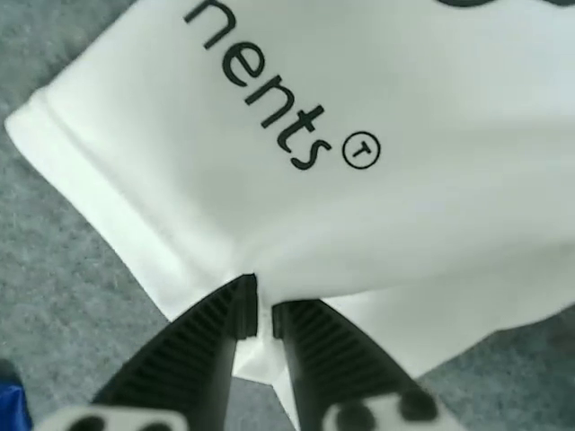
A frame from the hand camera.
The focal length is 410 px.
How far back from the lens is point <483, 180> in cm? A rough figure will do. -> 12 cm
Estimate the camera's range to point <524, 358>. [cm] A rough figure will do. -> 16 cm
depth of point <179, 373>
[cm] A rough figure will do. -> 9 cm
How far away from the viewer does point <498, 162> sit in cm? A rough figure will do. -> 12 cm
